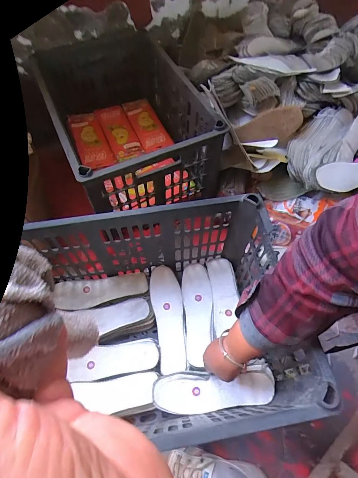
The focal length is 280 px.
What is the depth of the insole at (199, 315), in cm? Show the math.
Endpoints: (194, 263), (202, 368)
Actual size ≈ 23.6 cm
Apparent size = √((202 - 194)² + (368 - 263)²) = 105 px
Depth = focal length × actual size / apparent size = 280 × 23.6 / 105 = 62.9 cm
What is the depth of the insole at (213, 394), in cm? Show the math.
Endpoints: (152, 396), (274, 386)
Actual size ≈ 22.7 cm
Apparent size = √((274 - 152)² + (396 - 386)²) = 122 px
Depth = focal length × actual size / apparent size = 280 × 22.7 / 122 = 52.1 cm
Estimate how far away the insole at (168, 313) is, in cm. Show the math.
Endpoints: (161, 266), (176, 372)
Actual size ≈ 23.9 cm
Apparent size = √((176 - 161)² + (372 - 266)²) = 107 px
Depth = focal length × actual size / apparent size = 280 × 23.9 / 107 = 62.5 cm
